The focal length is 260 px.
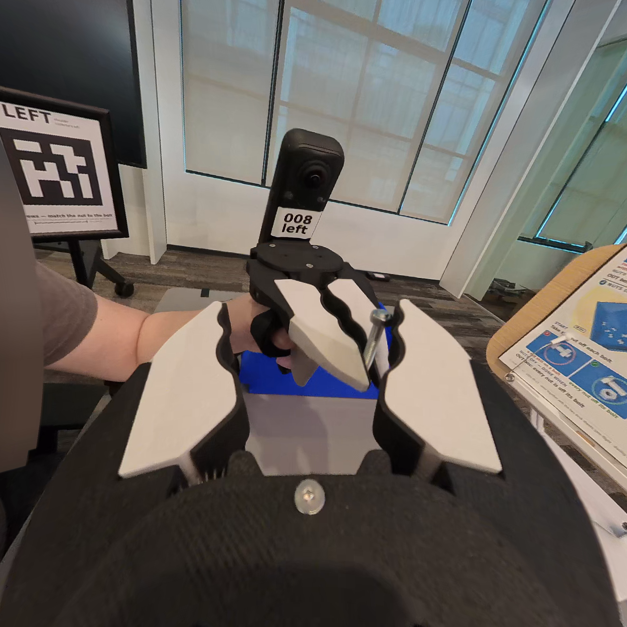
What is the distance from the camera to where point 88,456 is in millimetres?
61

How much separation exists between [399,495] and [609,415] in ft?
1.371

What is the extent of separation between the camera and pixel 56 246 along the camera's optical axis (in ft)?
4.120

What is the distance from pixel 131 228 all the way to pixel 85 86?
1.612 m

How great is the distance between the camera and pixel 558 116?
7.802 feet

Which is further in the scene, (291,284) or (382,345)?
(291,284)

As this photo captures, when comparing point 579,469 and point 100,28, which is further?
point 100,28

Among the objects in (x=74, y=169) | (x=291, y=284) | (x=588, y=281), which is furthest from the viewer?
(x=74, y=169)

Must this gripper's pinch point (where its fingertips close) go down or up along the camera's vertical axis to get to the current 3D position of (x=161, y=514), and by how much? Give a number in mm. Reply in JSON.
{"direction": "down", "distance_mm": 43}

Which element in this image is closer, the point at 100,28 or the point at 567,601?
the point at 567,601

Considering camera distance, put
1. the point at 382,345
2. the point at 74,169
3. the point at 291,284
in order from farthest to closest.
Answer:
the point at 74,169 > the point at 291,284 > the point at 382,345

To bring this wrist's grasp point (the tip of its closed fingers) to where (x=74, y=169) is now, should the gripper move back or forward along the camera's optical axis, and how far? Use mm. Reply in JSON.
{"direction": "forward", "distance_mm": 491}

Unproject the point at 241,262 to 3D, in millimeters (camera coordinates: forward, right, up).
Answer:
(2796, -769, 543)

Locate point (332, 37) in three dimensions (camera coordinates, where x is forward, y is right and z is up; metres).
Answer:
(2.201, 0.157, 2.310)

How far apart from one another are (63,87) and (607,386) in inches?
65.32

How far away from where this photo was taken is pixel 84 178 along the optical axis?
65.7 centimetres

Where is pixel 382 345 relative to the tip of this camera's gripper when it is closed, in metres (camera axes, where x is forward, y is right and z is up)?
(0.006, 0.041, -0.025)

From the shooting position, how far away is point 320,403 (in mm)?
452

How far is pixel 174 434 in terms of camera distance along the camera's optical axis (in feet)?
0.214

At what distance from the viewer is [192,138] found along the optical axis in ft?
7.699

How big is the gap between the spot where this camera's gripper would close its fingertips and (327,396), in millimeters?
356

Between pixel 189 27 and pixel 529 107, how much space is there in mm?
3145

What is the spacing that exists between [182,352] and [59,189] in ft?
2.772

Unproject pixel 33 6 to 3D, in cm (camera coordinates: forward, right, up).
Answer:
(84.0, -89.3, 98.0)

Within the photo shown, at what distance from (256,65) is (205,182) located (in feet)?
3.378

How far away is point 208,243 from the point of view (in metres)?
2.760

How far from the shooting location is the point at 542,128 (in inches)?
97.56
